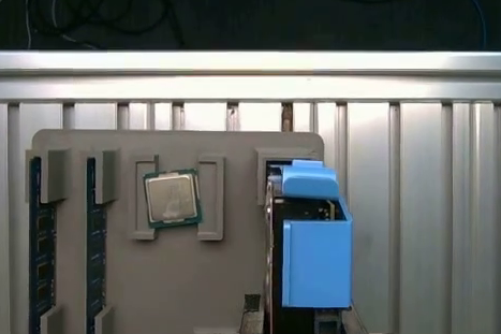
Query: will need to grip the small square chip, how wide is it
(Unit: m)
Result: 0.04m
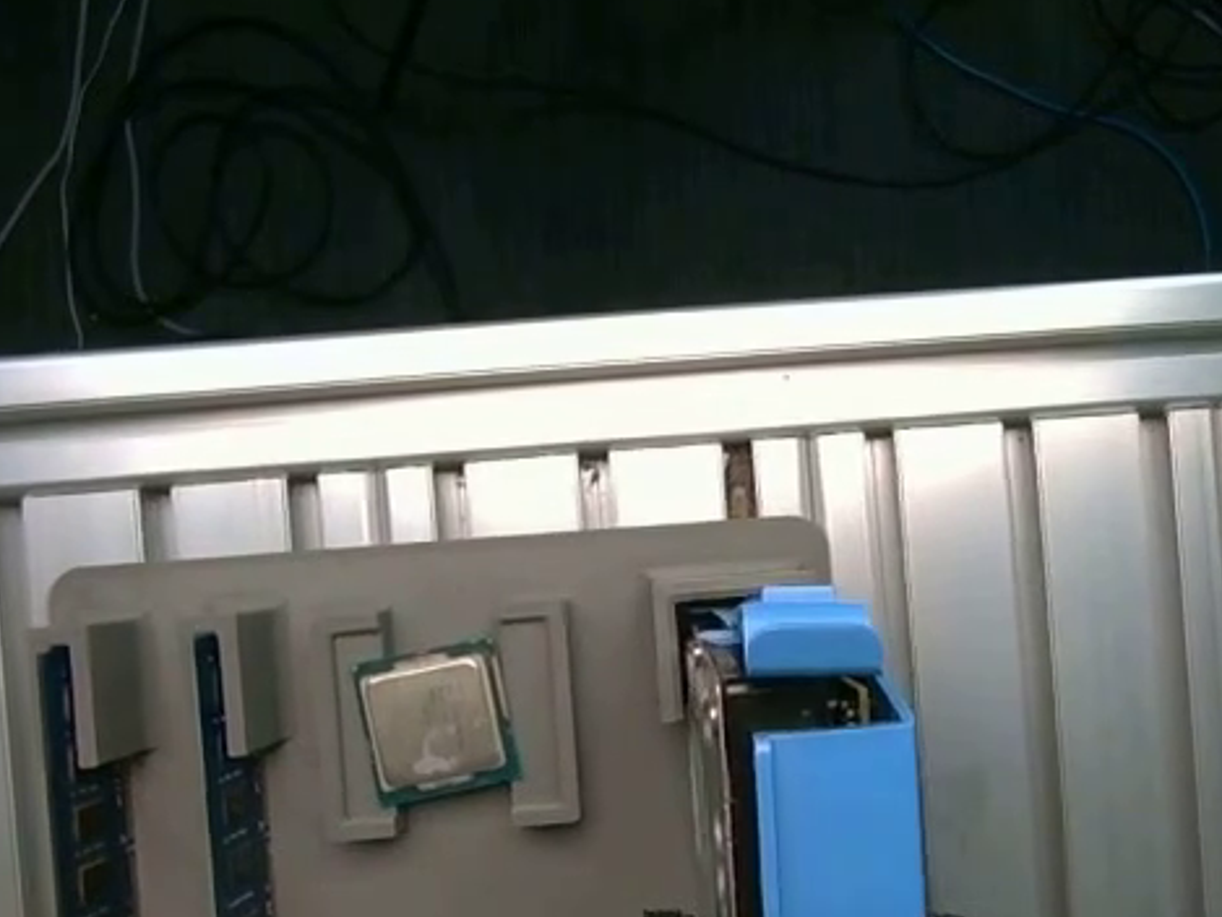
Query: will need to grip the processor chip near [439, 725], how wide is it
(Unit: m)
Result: 0.04m
